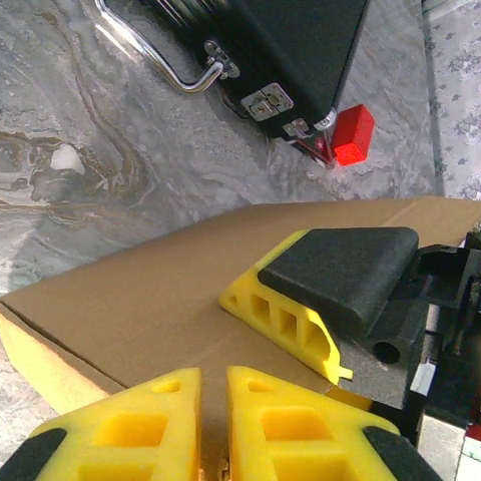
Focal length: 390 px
> Horizontal direction for moving the red block at (356, 122) to the handle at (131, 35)? (left/right)
left
> When the red block at (356, 122) is moved to the handle, is the motion up or down in the image?
up
> Camera-relative depth: does the red block at (356, 122) move closer or farther to get to the handle?
closer
